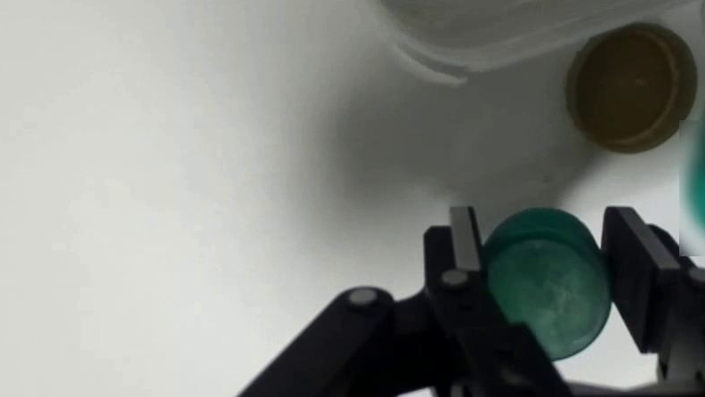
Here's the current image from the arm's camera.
Prompt: I'd like to know which is nearer the camera: the surface at (x=410, y=76) or the teal-green cap at pixel (x=551, y=295). Answer in a sentence.
Response: The teal-green cap at pixel (x=551, y=295) is closer.

Prompt: what depth is the brown cap at pixel (x=631, y=88) at
Tell me briefly.
Response: Roughly 18.3 cm from the viewpoint.

Prompt: What depth does the camera see the surface at (x=63, y=333) at? Answer in a sentence.
Response: Its depth is about 20.7 cm.

Prompt: depth of the surface at (x=352, y=196)
Tell me briefly.
Response: Depth: 19.5 cm.

